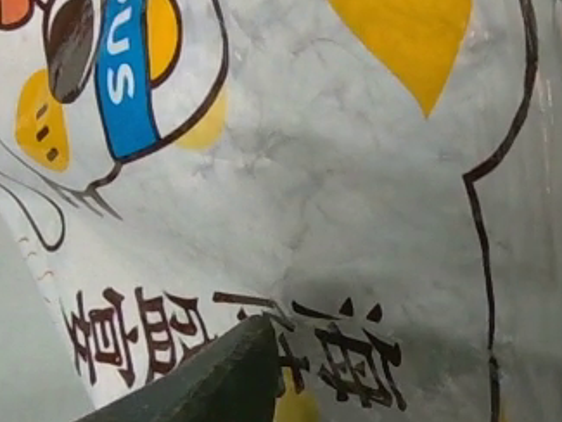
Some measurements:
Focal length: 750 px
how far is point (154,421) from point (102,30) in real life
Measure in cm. 9 centimetres
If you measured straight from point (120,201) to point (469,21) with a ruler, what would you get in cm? 9 centimetres
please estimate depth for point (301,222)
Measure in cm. 13 centimetres
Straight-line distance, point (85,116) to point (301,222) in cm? 6 centimetres
